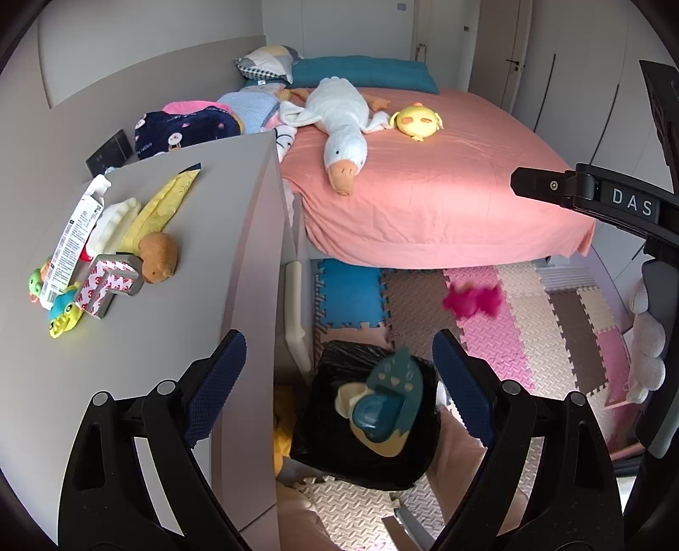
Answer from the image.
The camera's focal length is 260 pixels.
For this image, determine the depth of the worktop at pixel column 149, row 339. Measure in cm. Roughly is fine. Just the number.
16
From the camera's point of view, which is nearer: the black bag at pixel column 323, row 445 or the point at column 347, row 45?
black bag at pixel column 323, row 445
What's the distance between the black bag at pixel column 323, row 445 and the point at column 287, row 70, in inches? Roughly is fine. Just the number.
80
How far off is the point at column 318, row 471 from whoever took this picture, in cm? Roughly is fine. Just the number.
65
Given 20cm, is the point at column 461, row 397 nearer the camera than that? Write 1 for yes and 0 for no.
1
